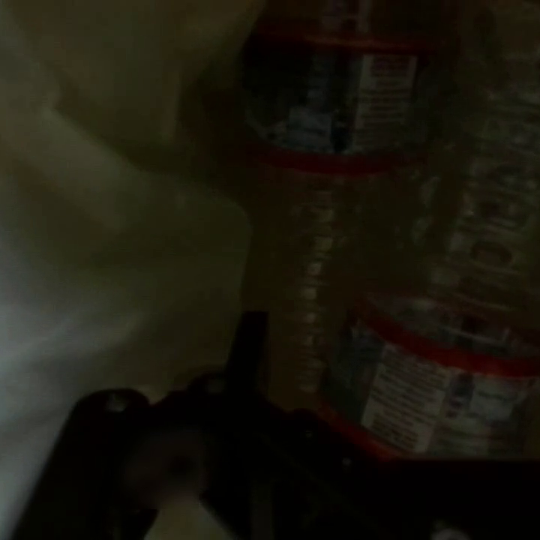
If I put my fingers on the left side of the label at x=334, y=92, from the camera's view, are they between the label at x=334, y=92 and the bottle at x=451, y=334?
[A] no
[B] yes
A
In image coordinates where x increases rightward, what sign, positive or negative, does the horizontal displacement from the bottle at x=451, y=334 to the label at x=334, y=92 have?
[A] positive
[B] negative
B
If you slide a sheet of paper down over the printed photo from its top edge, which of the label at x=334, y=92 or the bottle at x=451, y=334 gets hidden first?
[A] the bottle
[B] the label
B
